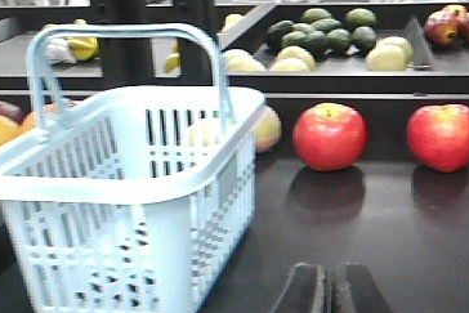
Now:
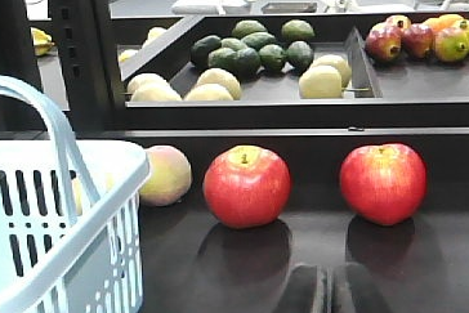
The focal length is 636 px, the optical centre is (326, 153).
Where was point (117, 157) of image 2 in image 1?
[241, 99]
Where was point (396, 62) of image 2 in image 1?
[452, 47]
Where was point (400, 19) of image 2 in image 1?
[456, 9]
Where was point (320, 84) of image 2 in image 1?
[385, 60]
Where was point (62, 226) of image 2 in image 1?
[192, 154]
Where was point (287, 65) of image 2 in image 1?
[353, 47]
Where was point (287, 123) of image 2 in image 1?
[359, 91]
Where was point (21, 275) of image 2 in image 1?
hidden
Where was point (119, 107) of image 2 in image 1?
hidden
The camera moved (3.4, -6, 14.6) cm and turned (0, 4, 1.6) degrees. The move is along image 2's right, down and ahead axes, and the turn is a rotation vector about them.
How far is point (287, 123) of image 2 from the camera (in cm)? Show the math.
In image 1: (359, 91)
Lens distortion: small
With the camera's turn undone = (359, 91) rotated by (0, -4, -1.6) degrees = (313, 91)
Disparity in y = 91 − 123 = -32 px
Pixels from centre = 91 − 153 = -62 px
Depth = (focal length × move down − pixels from centre × move ahead) / disparity = (636 × (-6) − (-62) × 14.6) / (-32) = (-3816 − (-905.2)) / (-32) = -2910.8 / (-32) = 91.0 cm
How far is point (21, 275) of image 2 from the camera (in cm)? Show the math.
In image 1: hidden, so can't triangulate
Estimated depth ≈ 62.6 cm
